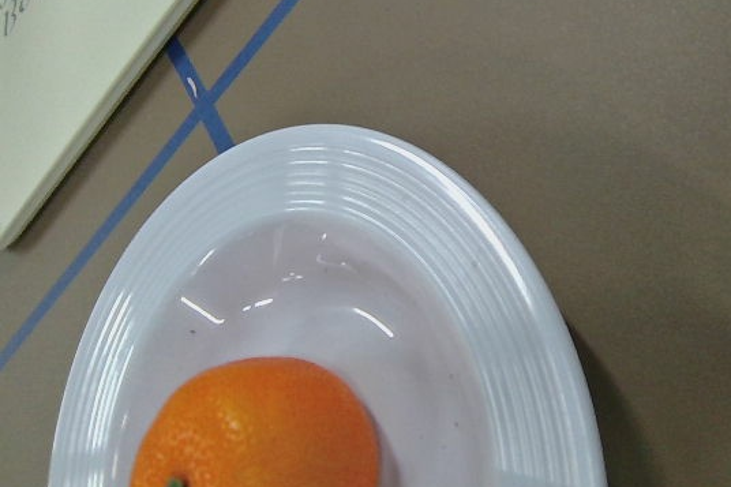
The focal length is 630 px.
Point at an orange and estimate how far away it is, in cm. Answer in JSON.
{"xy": [267, 434], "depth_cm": 17.0}
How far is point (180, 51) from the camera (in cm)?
33.2
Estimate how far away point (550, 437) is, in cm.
14.5
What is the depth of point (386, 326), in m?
0.202
